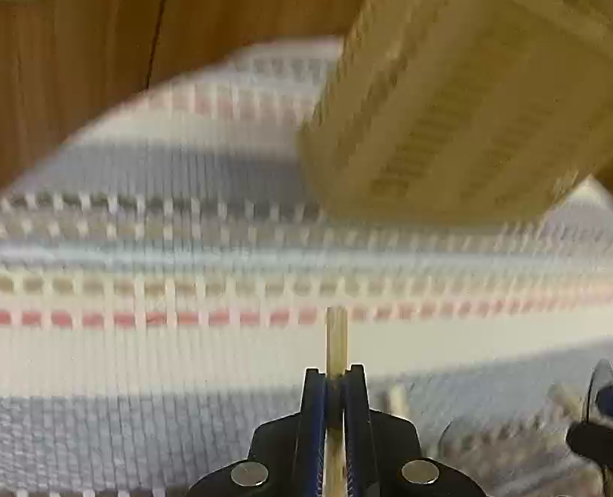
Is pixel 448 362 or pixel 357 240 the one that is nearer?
pixel 448 362

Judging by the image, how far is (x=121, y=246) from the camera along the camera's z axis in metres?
0.189

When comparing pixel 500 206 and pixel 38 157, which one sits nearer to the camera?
pixel 500 206

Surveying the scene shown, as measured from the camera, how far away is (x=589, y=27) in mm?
142

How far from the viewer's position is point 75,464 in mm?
137

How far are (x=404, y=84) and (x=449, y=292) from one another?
0.117 metres

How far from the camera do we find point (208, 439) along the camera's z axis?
159 mm

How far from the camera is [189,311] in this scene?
185mm

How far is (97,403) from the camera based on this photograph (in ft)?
0.499

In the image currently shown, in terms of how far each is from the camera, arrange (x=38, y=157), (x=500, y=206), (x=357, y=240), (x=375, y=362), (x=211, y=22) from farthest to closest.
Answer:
(x=38, y=157)
(x=211, y=22)
(x=500, y=206)
(x=357, y=240)
(x=375, y=362)

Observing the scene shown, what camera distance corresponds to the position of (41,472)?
0.130 metres

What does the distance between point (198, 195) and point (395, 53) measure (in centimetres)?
11.1

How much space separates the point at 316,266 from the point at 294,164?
0.207 ft

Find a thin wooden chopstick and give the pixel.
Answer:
(335, 343)

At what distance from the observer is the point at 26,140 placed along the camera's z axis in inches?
14.66

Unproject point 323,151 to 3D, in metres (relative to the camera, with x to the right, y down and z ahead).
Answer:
(0.008, -0.049, 0.234)

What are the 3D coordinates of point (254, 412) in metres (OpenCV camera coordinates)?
(-0.021, 0.063, 0.172)

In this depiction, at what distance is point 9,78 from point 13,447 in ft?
1.026
